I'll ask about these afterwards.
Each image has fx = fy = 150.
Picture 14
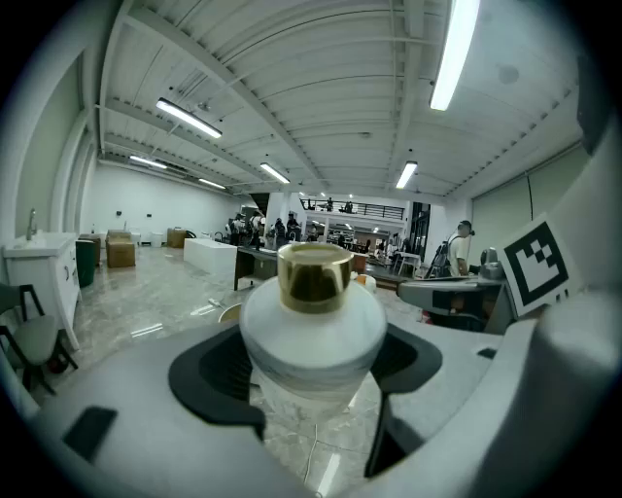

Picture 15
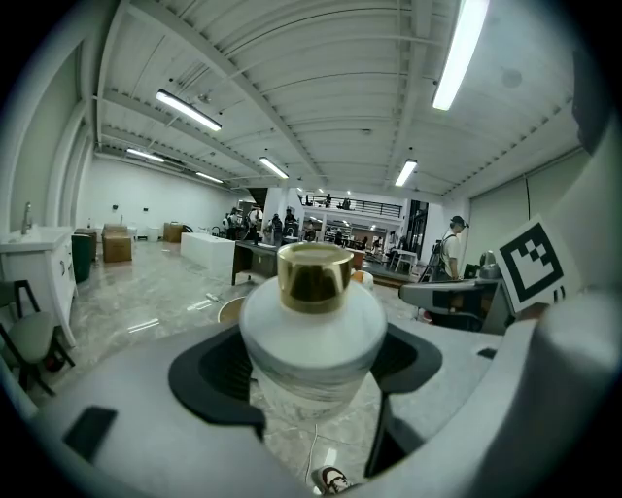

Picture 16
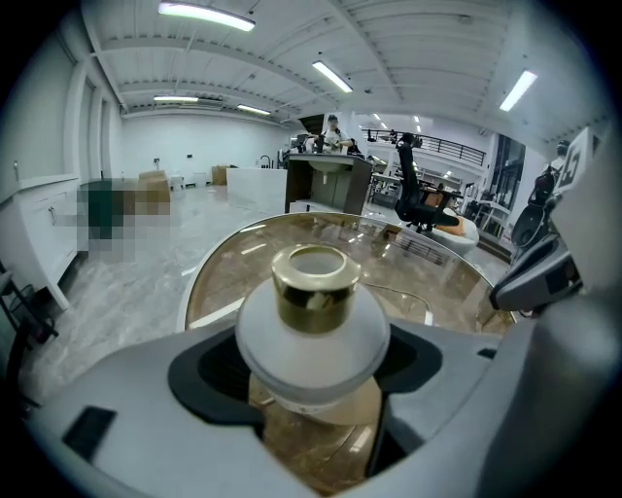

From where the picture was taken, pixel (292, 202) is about 177 cm away.
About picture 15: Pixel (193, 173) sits 441 cm from the camera.
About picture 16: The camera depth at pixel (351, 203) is 132 cm.
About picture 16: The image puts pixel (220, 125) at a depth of 377 cm.
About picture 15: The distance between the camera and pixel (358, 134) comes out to 219 cm.
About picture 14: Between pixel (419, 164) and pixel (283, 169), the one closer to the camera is pixel (419, 164).
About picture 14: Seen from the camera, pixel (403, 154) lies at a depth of 233 cm.
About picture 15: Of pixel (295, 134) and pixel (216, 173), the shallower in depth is pixel (295, 134).
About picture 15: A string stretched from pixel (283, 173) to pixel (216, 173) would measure 280 cm.
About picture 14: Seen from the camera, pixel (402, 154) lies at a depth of 234 cm.
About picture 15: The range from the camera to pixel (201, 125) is 209 cm.
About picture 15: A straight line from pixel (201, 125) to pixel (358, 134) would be 313 cm long.
